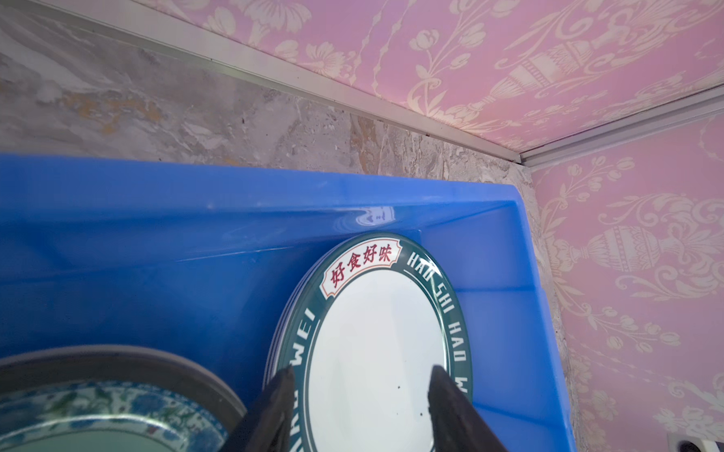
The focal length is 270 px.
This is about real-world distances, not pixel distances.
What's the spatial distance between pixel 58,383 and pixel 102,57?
That's roughly 5.6 in.
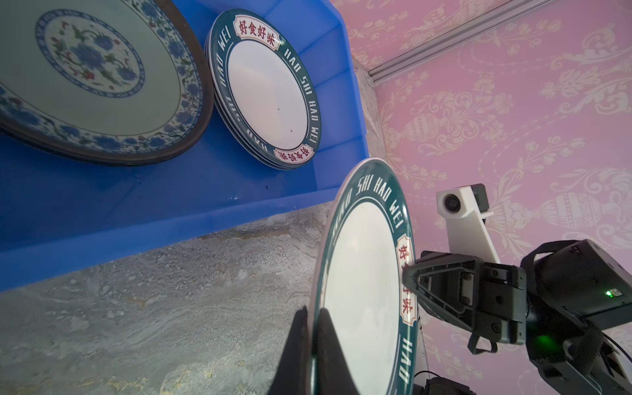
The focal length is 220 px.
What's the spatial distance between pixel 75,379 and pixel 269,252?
That's roughly 6.8 in.
